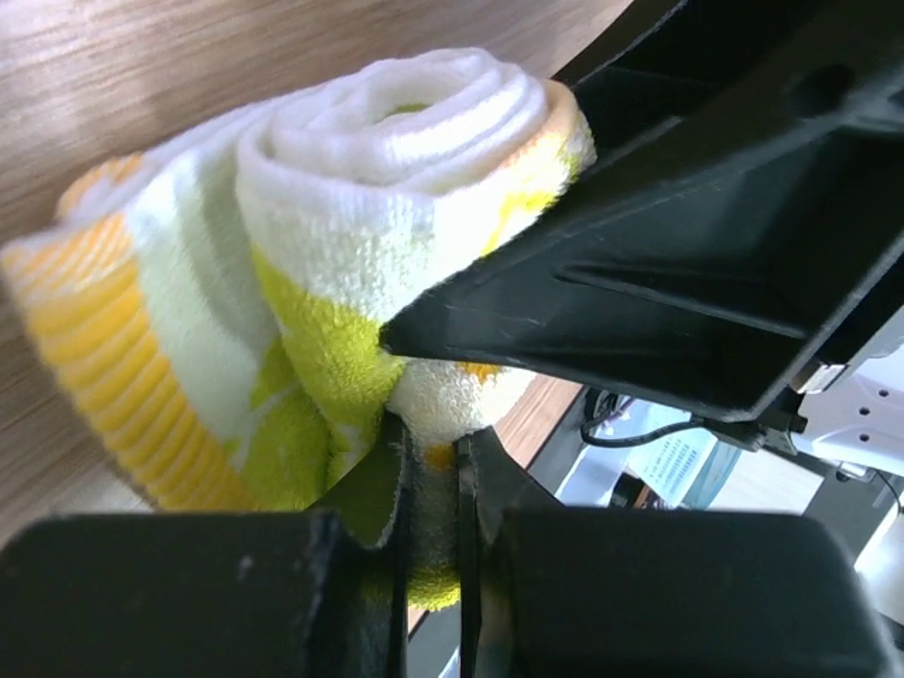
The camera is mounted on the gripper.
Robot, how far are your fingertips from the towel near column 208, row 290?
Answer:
approximately 7.7 cm
